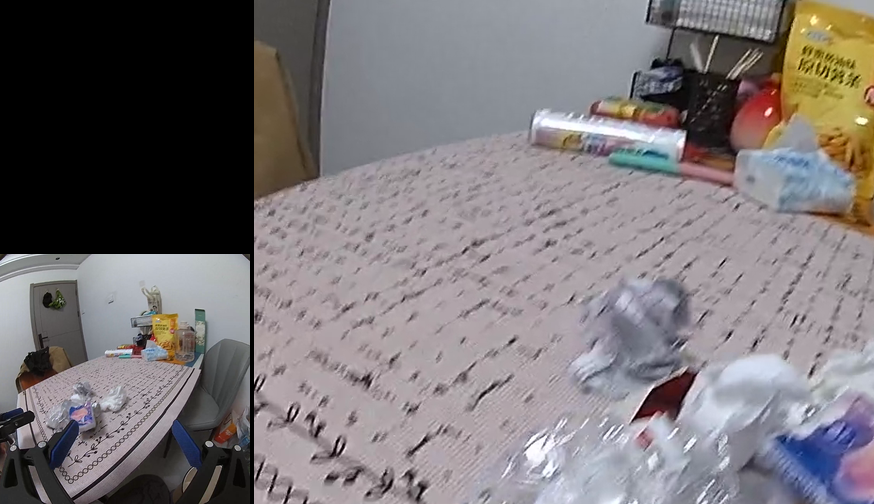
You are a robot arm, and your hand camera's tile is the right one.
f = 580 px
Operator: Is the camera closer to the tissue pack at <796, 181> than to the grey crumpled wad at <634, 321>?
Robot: no
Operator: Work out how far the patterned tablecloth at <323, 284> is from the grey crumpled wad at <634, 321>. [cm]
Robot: approx. 22.1 centimetres
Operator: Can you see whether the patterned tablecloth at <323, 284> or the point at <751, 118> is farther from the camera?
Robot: the point at <751, 118>
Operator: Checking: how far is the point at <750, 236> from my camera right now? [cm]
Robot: approx. 54.3 centimetres
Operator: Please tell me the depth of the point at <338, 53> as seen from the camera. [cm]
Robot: approx. 177.0 centimetres
